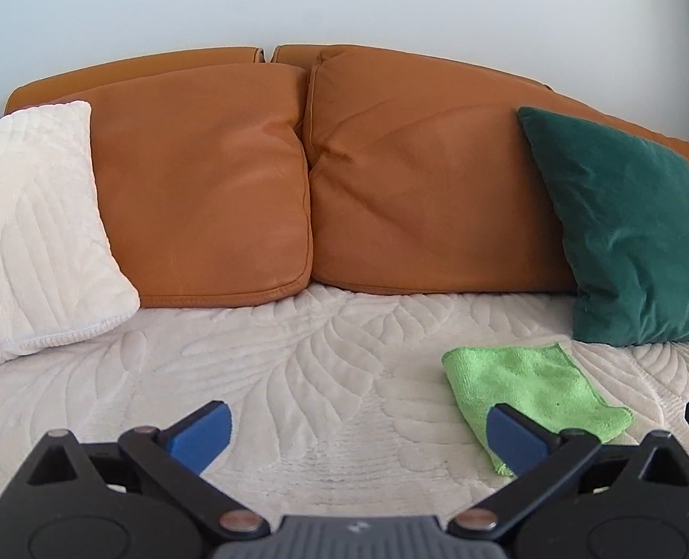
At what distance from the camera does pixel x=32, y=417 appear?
The range from the camera to pixel x=32, y=417 is 234 millimetres.
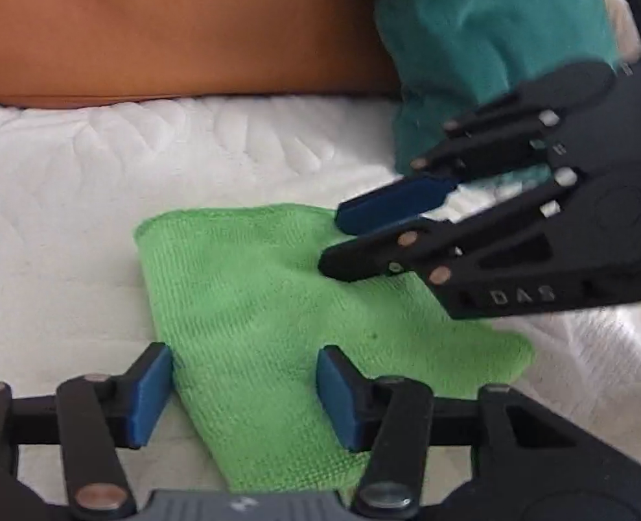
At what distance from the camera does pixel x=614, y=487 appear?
The range from the camera to pixel x=614, y=487 is 60 millimetres.
